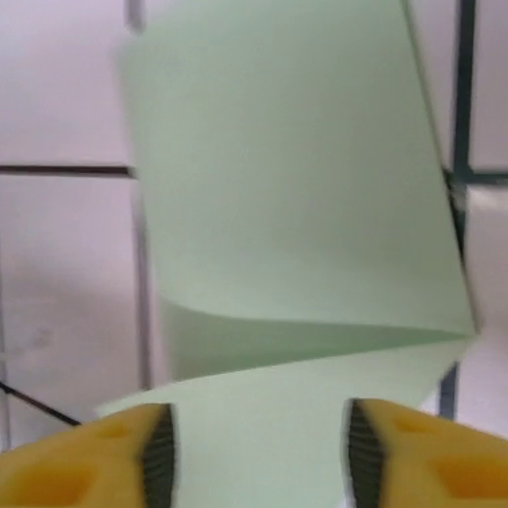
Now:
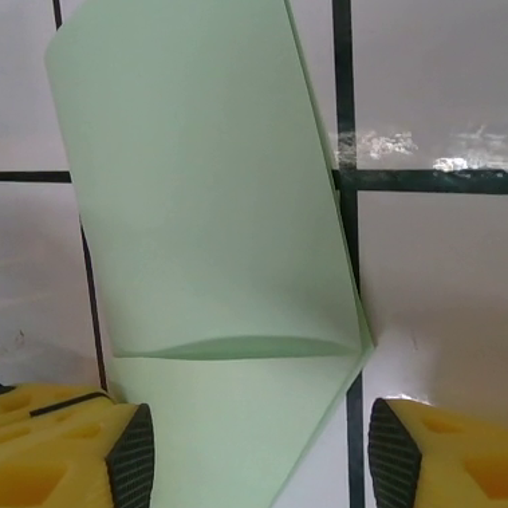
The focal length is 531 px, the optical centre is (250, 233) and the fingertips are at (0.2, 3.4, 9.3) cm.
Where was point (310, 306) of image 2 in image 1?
[408, 297]
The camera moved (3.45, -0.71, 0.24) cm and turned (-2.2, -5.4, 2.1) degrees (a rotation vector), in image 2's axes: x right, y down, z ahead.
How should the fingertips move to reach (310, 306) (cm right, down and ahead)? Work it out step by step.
In image 1: (408, 297)
Lens distortion: small
Corrected for the turn = (408, 297) rotated by (2.2, 5.4, -2.1) degrees = (465, 271)
Parallax in x = 465 − 310 = 155 px
Pixels from centre = 465 − 250 = 215 px
Depth = (focal length × move right − pixels from centre × move ahead) / parallax = (531 × 3.45 − 215 × 0.24) / 155 = (1831.95 − 51.6) / 155 = 1780.35 / 155 = 11.5 cm
Right of the camera = (x − centre x) × depth / focal length = (310 − 250) × 11.5 / 531 = 1.3 cm
Down from the camera = (y − centre y) × depth / focal length = (306 − 233) × 11.5 / 531 = 1.6 cm
Offset = (right, down, depth) − fingertips = (1.3, 1.6, 11.5) − (0.2, 3.4, 9.3) = (1.1, -1.8, 2.2) cm
Between the fingers? no
